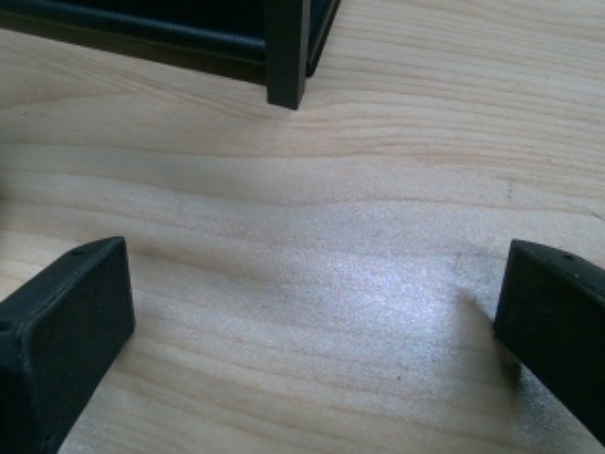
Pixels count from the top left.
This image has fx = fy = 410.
### depth from camera for the spot at pixel column 532, row 379
I need it in cm.
13.5

### depth from camera for the spot at pixel column 161, row 394
I need it in cm.
12.9

### depth from camera for the spot at pixel column 241, row 392
I need it in cm.
13.1

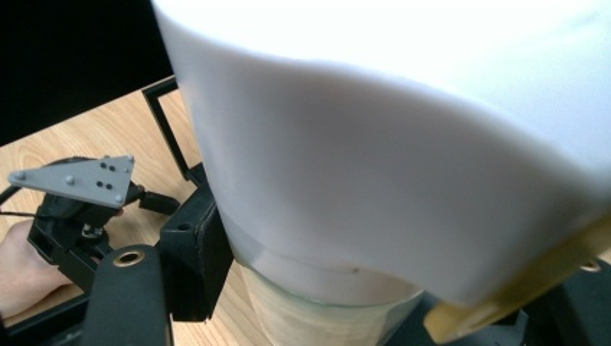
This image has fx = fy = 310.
### depth from camera for the spot at pixel column 72, row 41
I need it in cm.
91.9

### depth from camera for the spot at pixel column 20, row 28
I need it in cm.
81.3

### depth from camera for the spot at pixel column 116, row 175
I need it in cm.
25.0

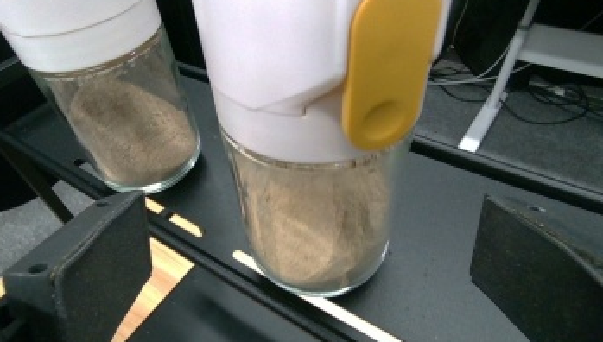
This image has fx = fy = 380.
### depth from camera for the upright spice jar @ column 313, row 147
I need it in cm.
9.1

### depth from camera for the spot at pixel column 76, row 244
I need it in cm.
6.5

### depth from camera for the spot at pixel column 555, row 166
I need it in cm.
145.5

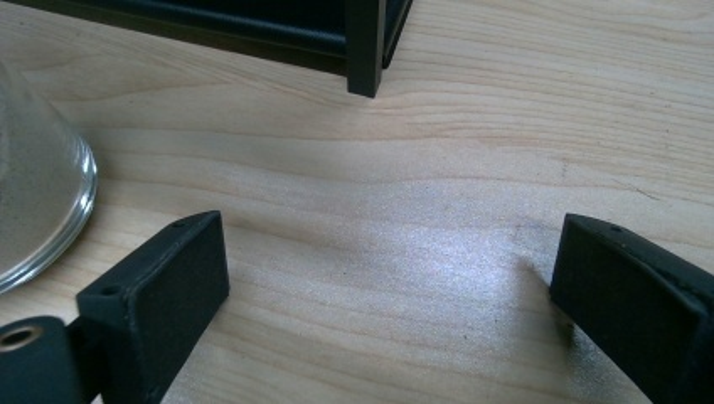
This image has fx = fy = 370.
### depth from camera for the spot at pixel column 309, row 138
I need it in cm.
16.9

### depth from camera for the spot at pixel column 226, row 281
I need it in cm.
10.8

### depth from camera for the spot at pixel column 383, row 145
I need it in cm.
16.6

